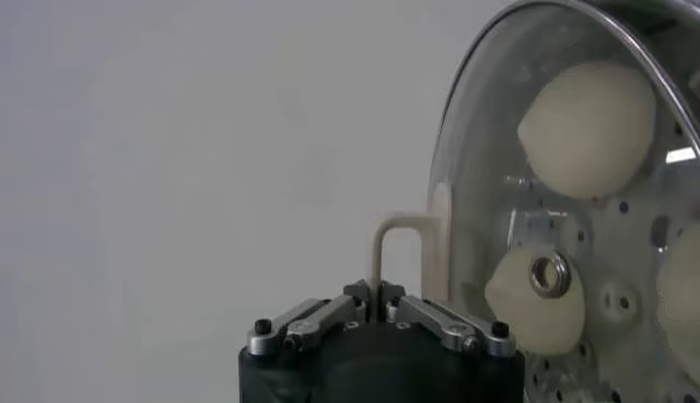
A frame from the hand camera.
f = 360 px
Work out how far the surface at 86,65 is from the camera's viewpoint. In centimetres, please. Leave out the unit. 49.2
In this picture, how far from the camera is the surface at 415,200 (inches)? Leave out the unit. 19.1
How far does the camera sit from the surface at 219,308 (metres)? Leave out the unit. 0.452
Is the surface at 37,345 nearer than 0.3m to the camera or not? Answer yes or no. No.
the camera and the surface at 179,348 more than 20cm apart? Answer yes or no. Yes.
